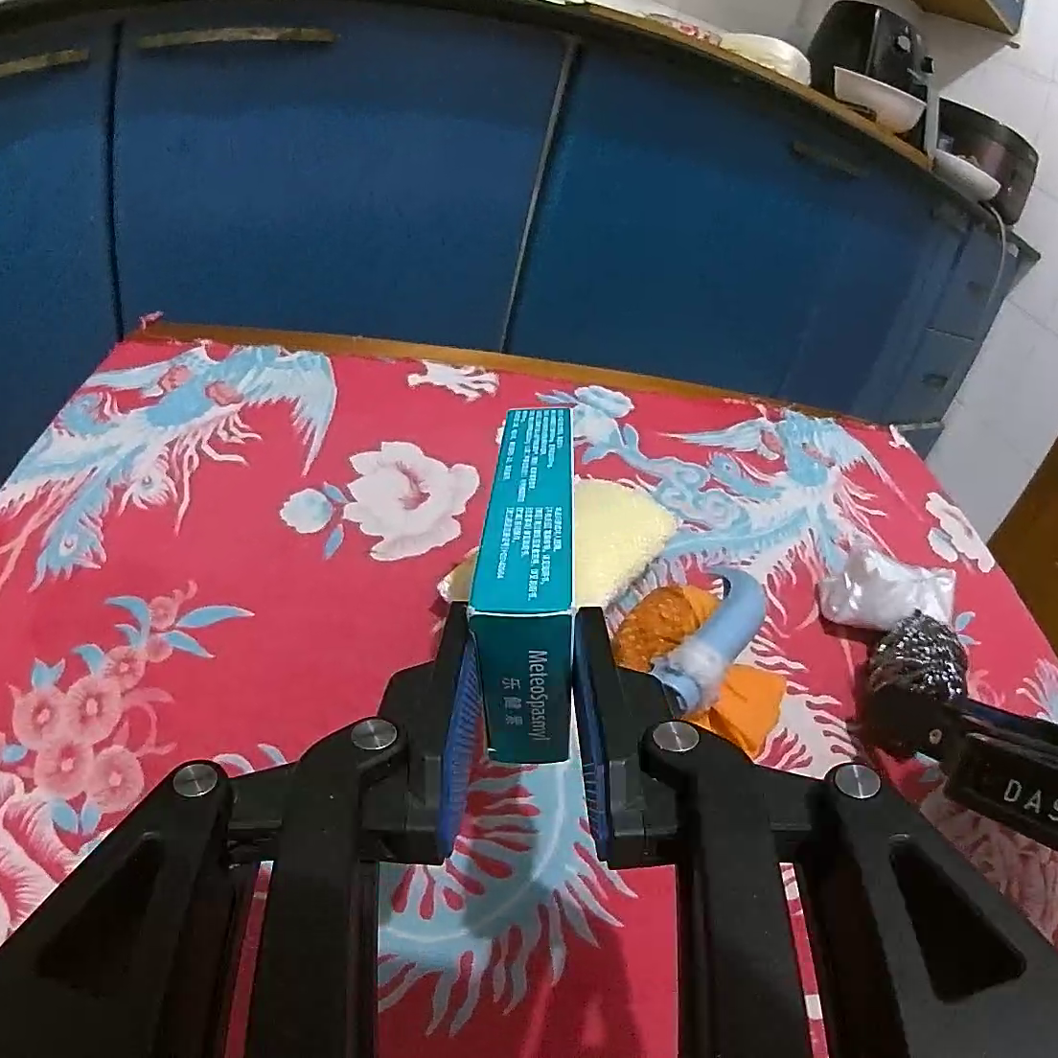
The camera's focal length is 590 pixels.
how big is the box lengthwise
Give it in inches. Round it. Just the number.
Answer: 3
Distance of the box from the lens? Give it in inches. Round it. Just the number.
Answer: 4
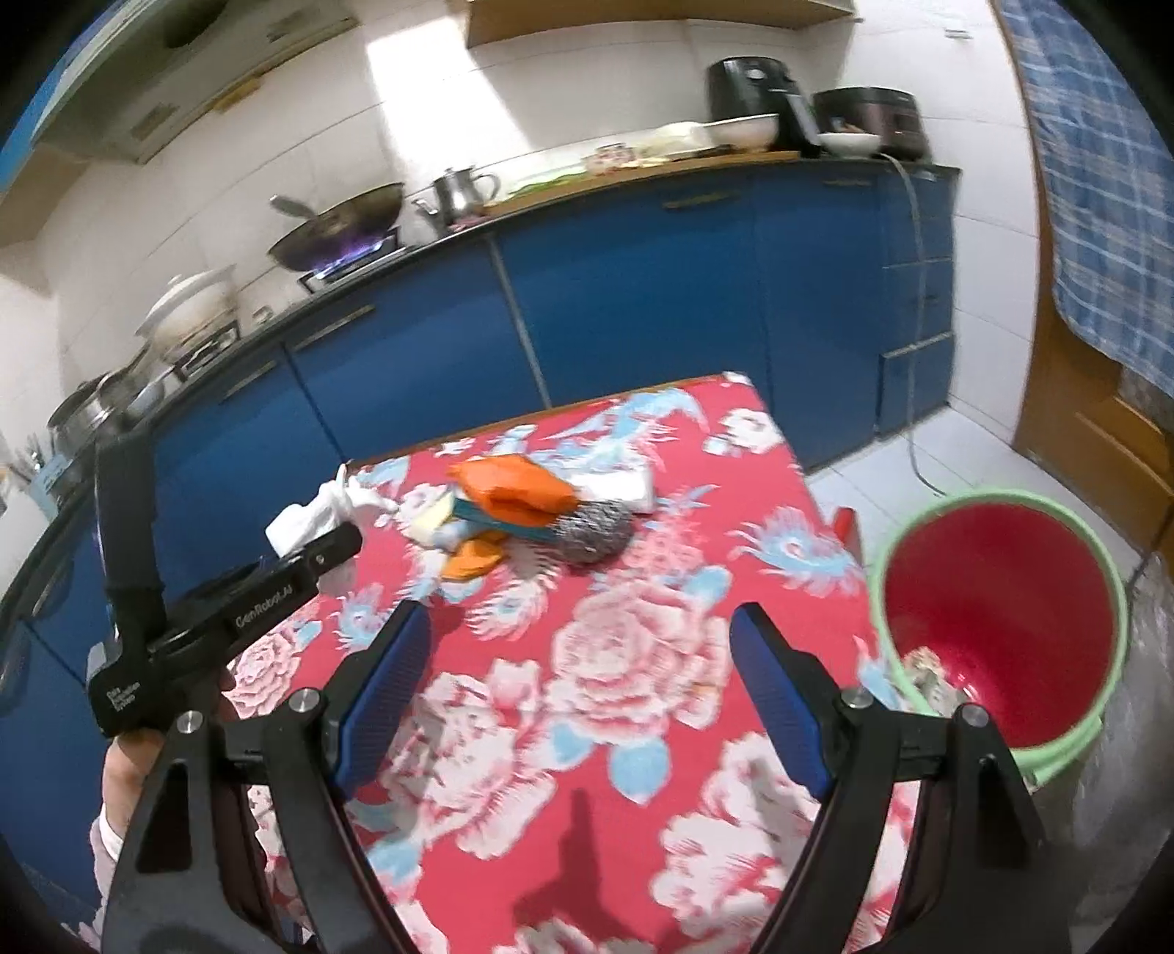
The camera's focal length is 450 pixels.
how big is the orange plastic bag located at 511,488 lengthwise
Give it in inches. Round it. Just the number.
Answer: 3
Distance of the wok from the lens? Give it in inches. Round it. Just the number.
Answer: 26
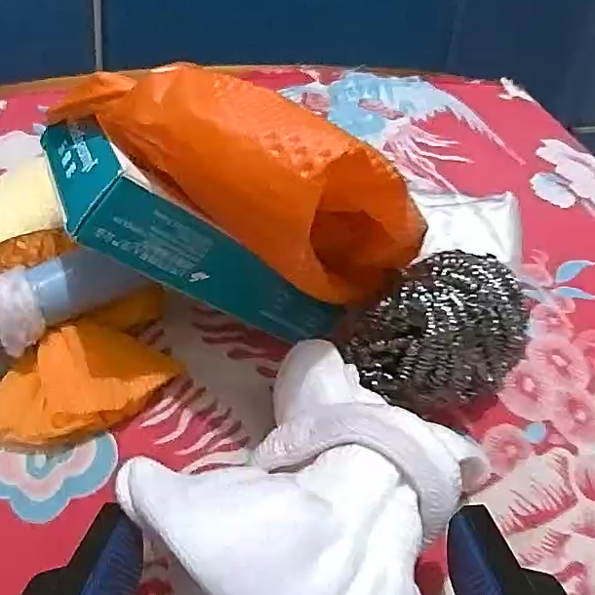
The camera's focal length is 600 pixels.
Distance of the teal box from the lens? Give it in inches. Round it. Just the number.
Answer: 5
